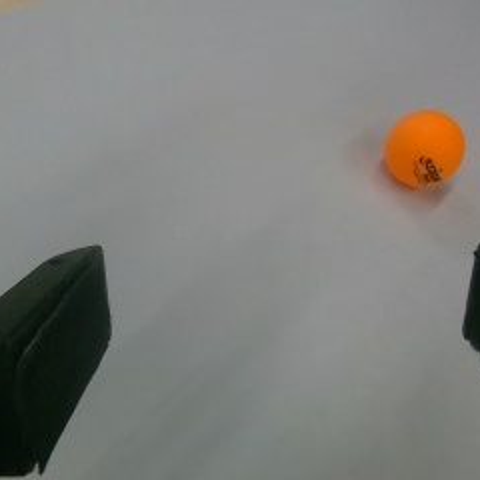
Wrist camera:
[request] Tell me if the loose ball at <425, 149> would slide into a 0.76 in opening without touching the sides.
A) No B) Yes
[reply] A) No
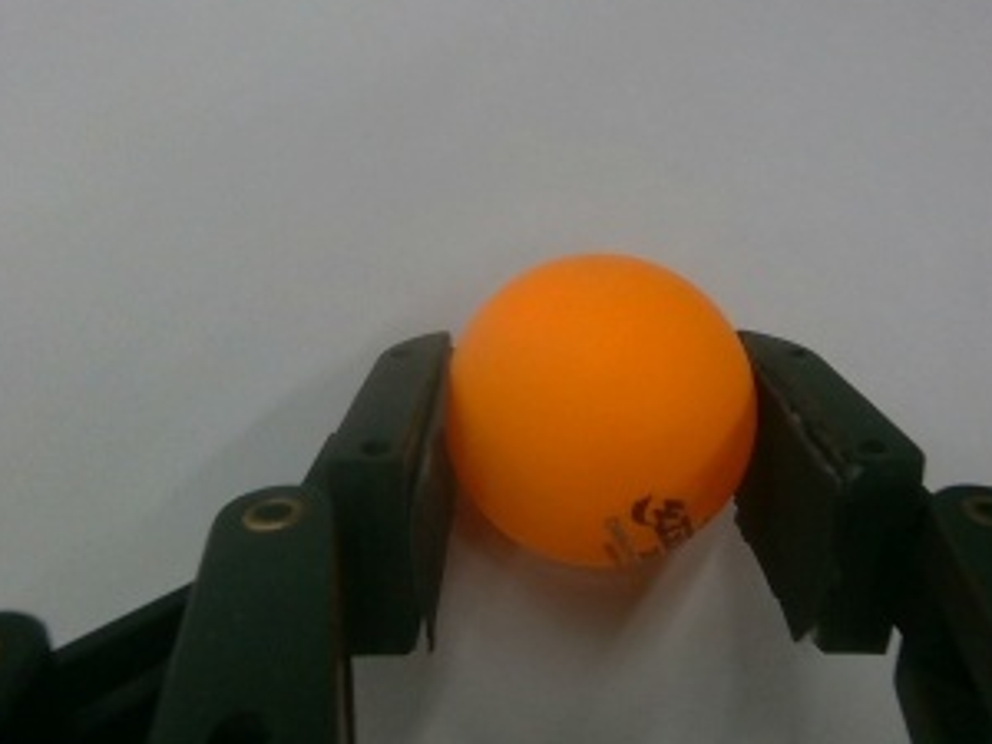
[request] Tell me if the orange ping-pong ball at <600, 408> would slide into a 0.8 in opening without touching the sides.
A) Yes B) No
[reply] B) No
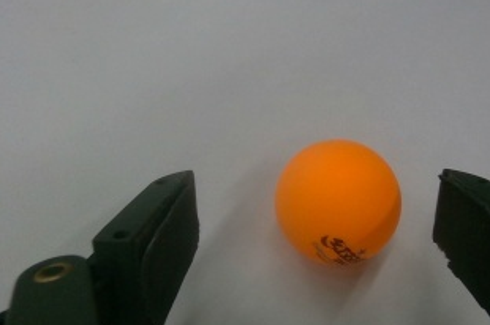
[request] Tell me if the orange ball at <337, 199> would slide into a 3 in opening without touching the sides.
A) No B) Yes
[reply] B) Yes
